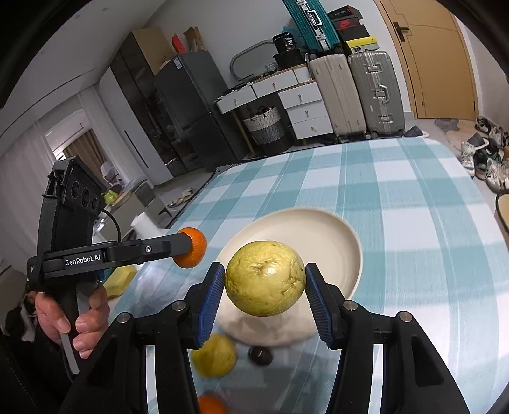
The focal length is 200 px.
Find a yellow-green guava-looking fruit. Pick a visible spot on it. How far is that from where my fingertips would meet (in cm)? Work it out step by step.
Where the fingertips would meet: pixel (265, 274), depth ~ 12.9 cm
Yellow-green guava-looking fruit: pixel (265, 278), depth ~ 9.8 cm
Ahead = object depth - fingertip depth = 9.8 - 12.9 = -3.1 cm
Right of the fingertips ~ 0.0 cm
Down from the fingertips ~ -0.7 cm
Straight-line distance = sqrt(ahead**2 + right**2 + down**2) = sqrt((-3.1)**2 + 0.0**2 + (-0.7)**2) = 3.2 cm
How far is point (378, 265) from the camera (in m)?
0.189
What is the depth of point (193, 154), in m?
2.362
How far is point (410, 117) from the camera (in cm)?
135.9
